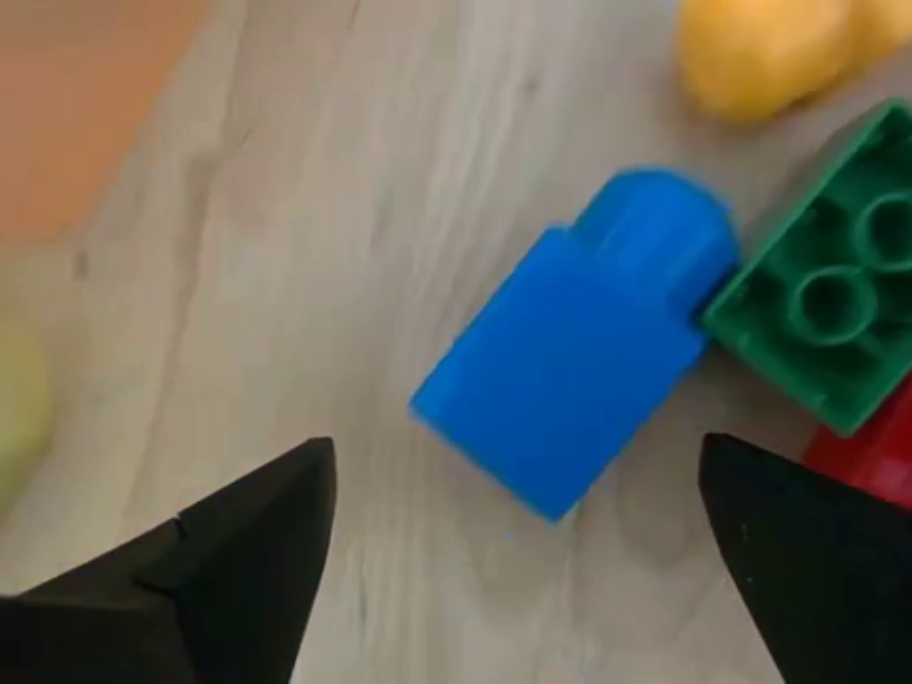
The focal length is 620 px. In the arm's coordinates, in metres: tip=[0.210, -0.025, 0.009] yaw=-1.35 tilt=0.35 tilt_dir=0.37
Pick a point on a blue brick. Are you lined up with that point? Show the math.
Blue brick: at (576, 371)
Where the gripper would land: (514, 455)
Error right in the image ≈ 0.011 m
Error up in the image ≈ 0.015 m
Image right, in the arm's axes = (cos(yaw), sin(yaw)) = (cos(-1.35), sin(-1.35)) = (0.219, -0.976)
Image up, in the arm's axes = (-sin(yaw), cos(yaw)) = (0.976, 0.219)
Move = error right * image right + error up * image up = 0.011 * (0.219, -0.976) + 0.015 * (0.976, 0.219) = (0.017, -0.007) m
Target = tip + move = (0.210, -0.025) + (0.017, -0.007) = (0.227, -0.032) m
Distance to move = sqrt(0.017^2 + (-0.007)^2) = 0.018 m
Lined up (within 0.02 m)? 0.018 < 0.02, so yes
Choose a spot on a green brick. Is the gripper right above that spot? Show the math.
Green brick: at (863, 266)
Where the gripper would land: (514, 455)
Error right in the image ≈ 0.059 m
Error up in the image ≈ 0.033 m
Image right, in the arm's axes = (cos(yaw), sin(yaw)) = (cos(-1.35), sin(-1.35)) = (0.219, -0.976)
Image up, in the arm's axes = (-sin(yaw), cos(yaw)) = (0.976, 0.219)
Move = error right * image right + error up * image up = 0.059 * (0.219, -0.976) + 0.033 * (0.976, 0.219) = (0.045, -0.050) m
Target = tip + move = (0.210, -0.025) + (0.045, -0.050) = (0.255, -0.075) m
Distance to move = sqrt(0.045^2 + (-0.050)^2) = 0.067 m
Lined up (within 0.02 m)? 0.067 >= 0.02, so no
